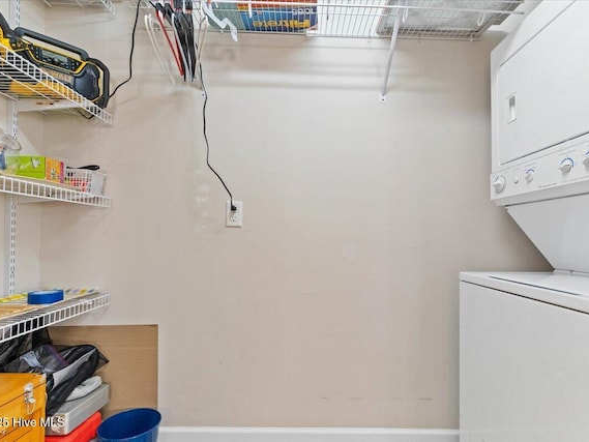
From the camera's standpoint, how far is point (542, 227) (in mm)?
1229

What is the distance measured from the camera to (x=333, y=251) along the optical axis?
1.50m

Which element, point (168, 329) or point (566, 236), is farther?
point (168, 329)

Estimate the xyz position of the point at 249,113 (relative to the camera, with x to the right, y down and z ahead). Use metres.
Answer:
(-0.20, -0.47, 1.51)

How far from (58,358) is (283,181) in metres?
1.11

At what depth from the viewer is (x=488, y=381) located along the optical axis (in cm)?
109

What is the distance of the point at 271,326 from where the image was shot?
1.49m

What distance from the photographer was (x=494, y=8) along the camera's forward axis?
4.36 feet

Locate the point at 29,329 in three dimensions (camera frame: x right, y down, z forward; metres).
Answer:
(-0.87, 0.36, 1.13)

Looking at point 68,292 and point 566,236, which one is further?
point 68,292

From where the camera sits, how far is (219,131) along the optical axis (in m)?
1.51

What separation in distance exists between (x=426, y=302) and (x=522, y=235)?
0.52 meters

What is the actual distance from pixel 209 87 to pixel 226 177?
404mm

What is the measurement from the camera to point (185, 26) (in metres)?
1.29

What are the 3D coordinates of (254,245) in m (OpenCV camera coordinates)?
(-0.18, 0.11, 1.50)

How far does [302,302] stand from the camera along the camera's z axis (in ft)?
4.91

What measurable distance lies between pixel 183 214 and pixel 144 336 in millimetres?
555

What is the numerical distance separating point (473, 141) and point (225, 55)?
117 cm

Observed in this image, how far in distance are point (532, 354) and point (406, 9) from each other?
126 cm

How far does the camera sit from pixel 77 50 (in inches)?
51.6

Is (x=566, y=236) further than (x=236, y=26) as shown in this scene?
No
